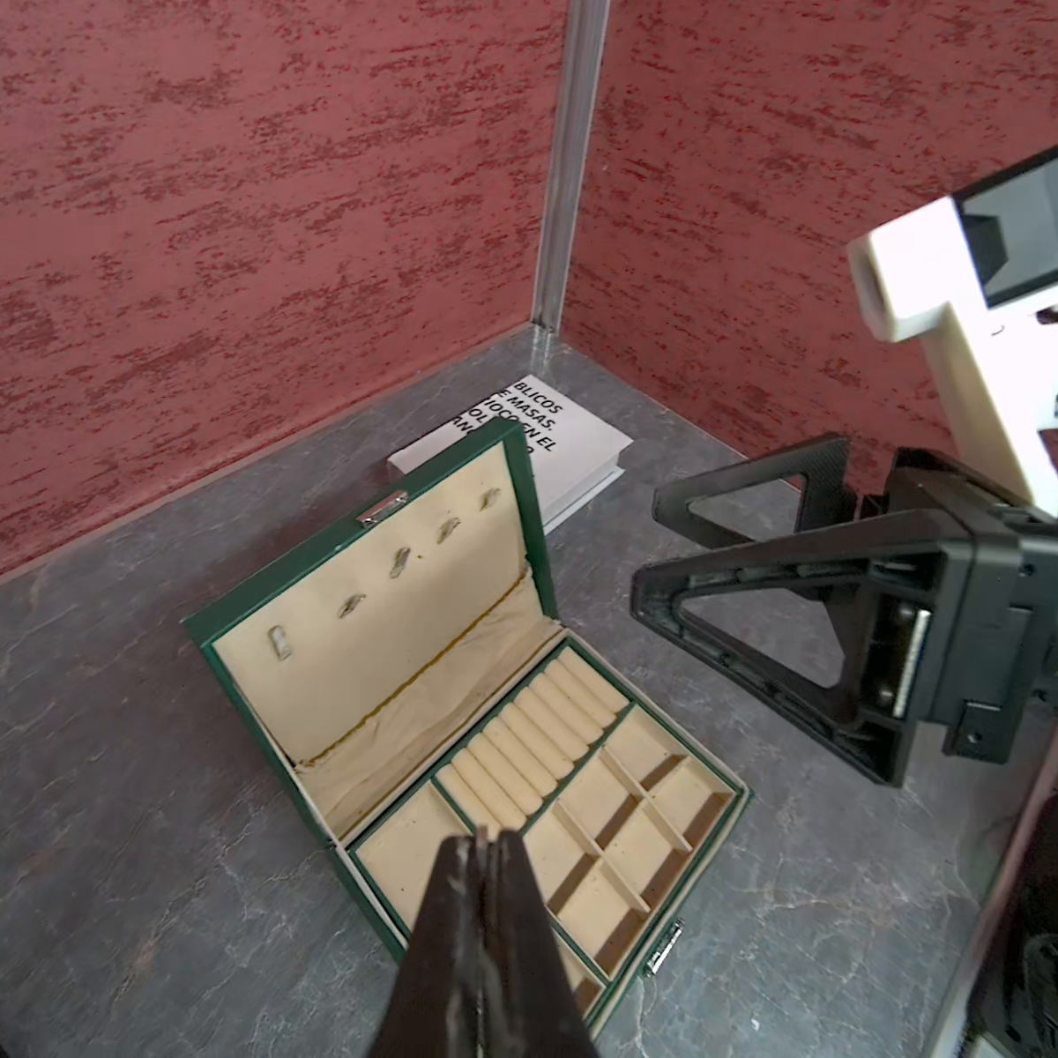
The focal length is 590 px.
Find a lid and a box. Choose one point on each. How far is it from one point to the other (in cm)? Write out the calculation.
Lid: at (314, 641), depth ≈ 35.0 cm
Box: at (431, 711), depth ≈ 41.4 cm
Offset in the image plane ≈ 8.6 cm
Depth offset = 41.4 − 35.0 = 6.4 cm
Straight-line distance = √(offset in the image plane² + depth offset²) = √(8.6² + 6.4²) = 10.7 cm
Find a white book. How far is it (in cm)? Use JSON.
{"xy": [578, 446], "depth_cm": 64.4}
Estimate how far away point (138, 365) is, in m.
0.554
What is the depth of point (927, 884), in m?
0.428
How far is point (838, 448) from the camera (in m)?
0.237
